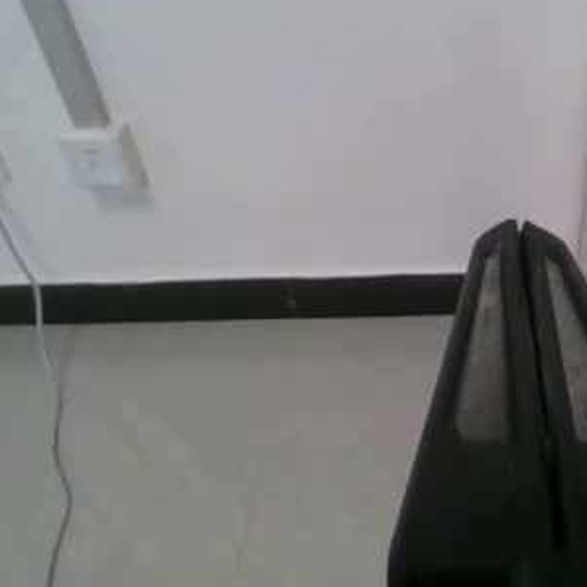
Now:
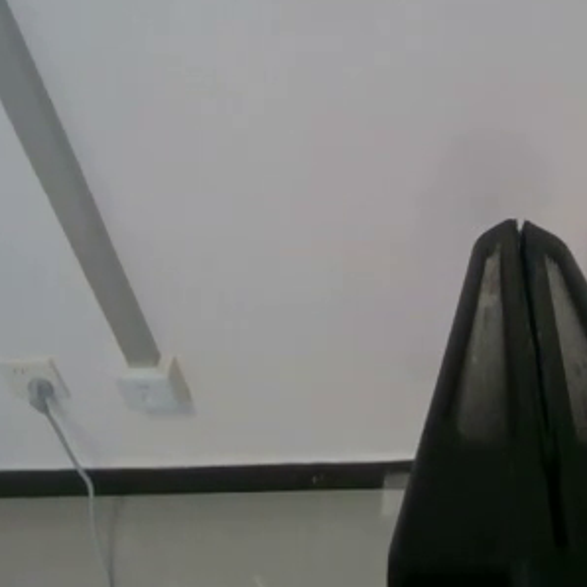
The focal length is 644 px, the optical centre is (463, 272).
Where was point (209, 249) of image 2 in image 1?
out of view
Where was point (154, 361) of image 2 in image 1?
[103, 121]
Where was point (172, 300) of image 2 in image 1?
[119, 34]
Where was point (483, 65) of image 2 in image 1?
out of view
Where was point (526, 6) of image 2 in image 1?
out of view
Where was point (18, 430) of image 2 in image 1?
out of view
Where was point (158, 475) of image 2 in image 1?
[117, 296]
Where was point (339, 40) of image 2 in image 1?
out of view
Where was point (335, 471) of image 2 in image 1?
[316, 291]
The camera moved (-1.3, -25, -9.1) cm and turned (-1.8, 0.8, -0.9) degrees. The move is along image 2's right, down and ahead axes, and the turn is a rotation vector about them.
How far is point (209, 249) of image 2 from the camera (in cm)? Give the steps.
In image 1: out of view, so can't triangulate
Depth: about 58.6 cm
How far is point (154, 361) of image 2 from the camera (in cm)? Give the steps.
In image 1: (103, 121)
Lens distortion: small
With the camera's turn undone = (103, 121) rotated by (1.8, -0.8, 0.9) degrees = (91, 92)
Disparity in y = 92 - 361 = -269 px
Pixels from centre = 92 - 272 = -180 px
Depth = (focal length * move down - pixels from centre * move ahead) / disparity = (644 * (-25) - (-180) * (-9.1)) / (-269) = (-16100 - 1638) / (-269) = -17738 / (-269) = 65.9 cm
